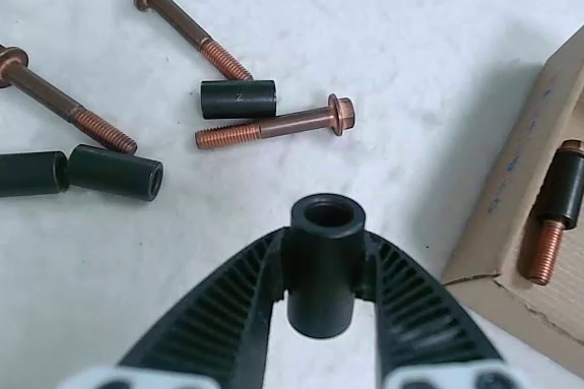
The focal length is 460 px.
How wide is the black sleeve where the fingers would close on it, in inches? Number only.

0.8

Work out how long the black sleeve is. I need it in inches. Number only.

1.6

